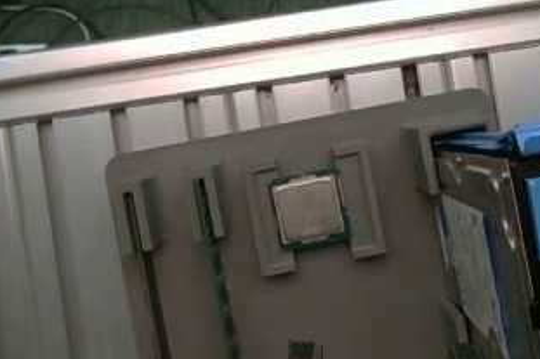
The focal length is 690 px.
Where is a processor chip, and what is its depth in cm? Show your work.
Location: (306, 208)
Edge pixels: (302, 177), (315, 244)
Size in the image = sqrt((315 - 302)**2 + (244 - 177)**2) = 68 px
True size ~ 3.5 cm
Distance from the camera = focal length * true size / size in the image = 690 * 3.5 / 68 = 35.5 cm
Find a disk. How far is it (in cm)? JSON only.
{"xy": [487, 254], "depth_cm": 26.5}
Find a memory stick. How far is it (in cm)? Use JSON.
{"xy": [226, 323], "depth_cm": 34.9}
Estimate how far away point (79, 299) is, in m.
0.366
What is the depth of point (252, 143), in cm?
36.4
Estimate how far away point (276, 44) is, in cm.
37.7
